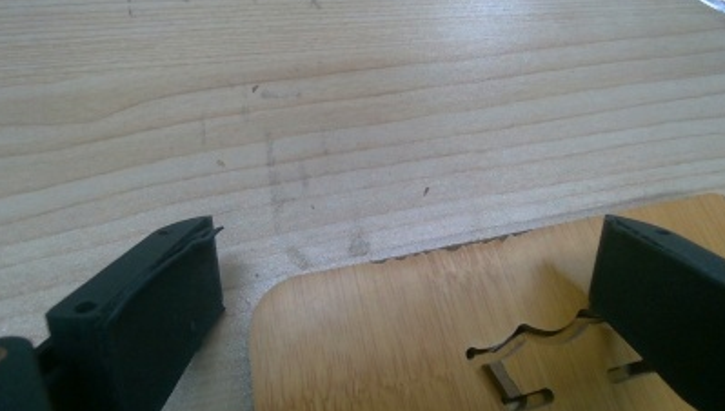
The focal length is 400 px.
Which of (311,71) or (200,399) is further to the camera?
(311,71)

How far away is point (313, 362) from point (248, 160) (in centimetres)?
6.0

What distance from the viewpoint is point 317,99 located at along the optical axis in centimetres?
12.7

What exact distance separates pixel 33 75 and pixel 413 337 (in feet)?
0.449

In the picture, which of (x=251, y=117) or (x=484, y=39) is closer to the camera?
(x=251, y=117)

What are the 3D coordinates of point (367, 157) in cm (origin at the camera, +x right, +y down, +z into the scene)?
(0.2, -1.5, 11.9)

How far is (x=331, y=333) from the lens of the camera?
89mm

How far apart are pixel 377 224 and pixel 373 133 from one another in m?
0.030

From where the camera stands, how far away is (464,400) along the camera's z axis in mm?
85

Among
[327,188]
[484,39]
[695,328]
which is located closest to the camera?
[695,328]

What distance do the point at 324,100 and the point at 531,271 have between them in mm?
79

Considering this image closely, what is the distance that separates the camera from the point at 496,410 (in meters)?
0.085

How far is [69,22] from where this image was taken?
5.18 inches

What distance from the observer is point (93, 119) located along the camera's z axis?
11.7 cm

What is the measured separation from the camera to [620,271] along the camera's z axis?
79 mm

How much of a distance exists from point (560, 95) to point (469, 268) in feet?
0.257

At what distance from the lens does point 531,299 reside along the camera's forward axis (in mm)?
96

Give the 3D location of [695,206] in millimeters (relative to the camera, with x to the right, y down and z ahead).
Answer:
(94, 0, 111)

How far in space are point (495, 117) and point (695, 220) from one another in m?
0.063

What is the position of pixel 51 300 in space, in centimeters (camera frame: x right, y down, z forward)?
(-7.5, 2.3, 9.5)

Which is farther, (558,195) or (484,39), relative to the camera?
(484,39)

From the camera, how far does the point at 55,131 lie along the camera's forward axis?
11.4 cm

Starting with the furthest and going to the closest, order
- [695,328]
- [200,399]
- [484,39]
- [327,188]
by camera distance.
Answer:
[484,39] > [327,188] > [200,399] > [695,328]
